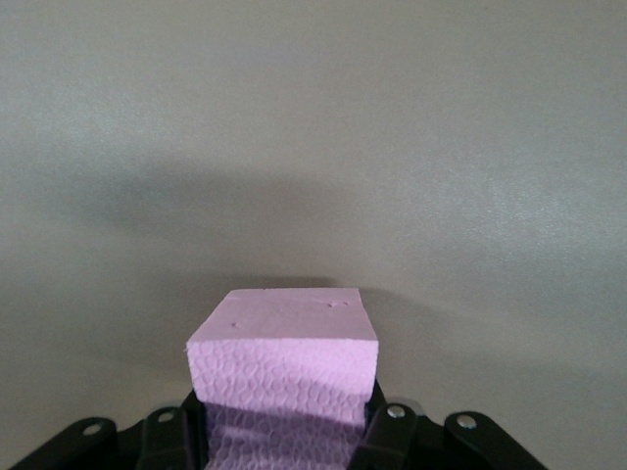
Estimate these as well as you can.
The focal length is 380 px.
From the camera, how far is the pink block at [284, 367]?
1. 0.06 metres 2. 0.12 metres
2.
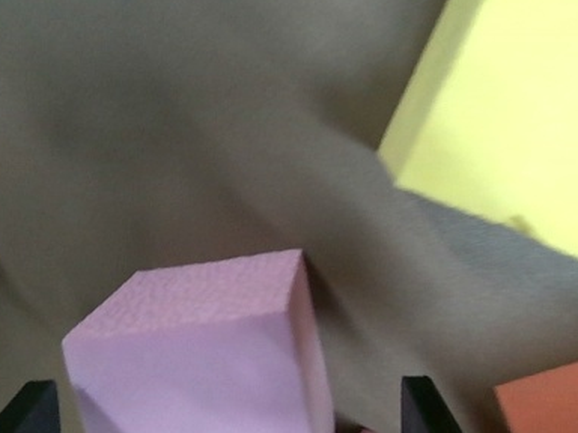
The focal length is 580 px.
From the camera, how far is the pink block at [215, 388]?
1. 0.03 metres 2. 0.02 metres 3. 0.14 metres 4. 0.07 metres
3.
